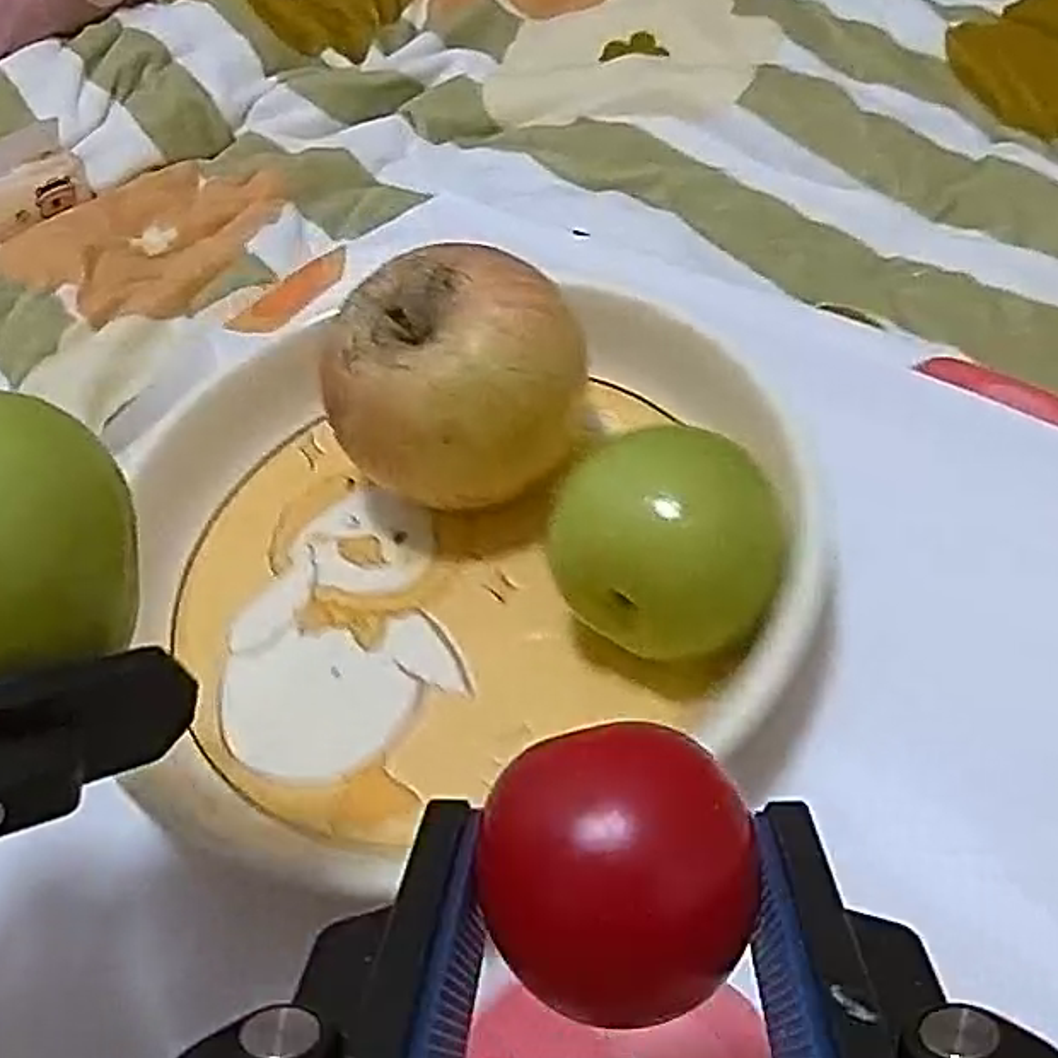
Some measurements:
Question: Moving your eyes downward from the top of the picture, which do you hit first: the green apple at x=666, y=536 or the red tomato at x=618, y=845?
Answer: the green apple

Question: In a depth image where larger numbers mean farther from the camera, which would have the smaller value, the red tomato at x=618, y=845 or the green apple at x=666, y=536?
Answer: the red tomato

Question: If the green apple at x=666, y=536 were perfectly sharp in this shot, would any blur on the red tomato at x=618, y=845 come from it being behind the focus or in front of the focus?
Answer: in front of the focus

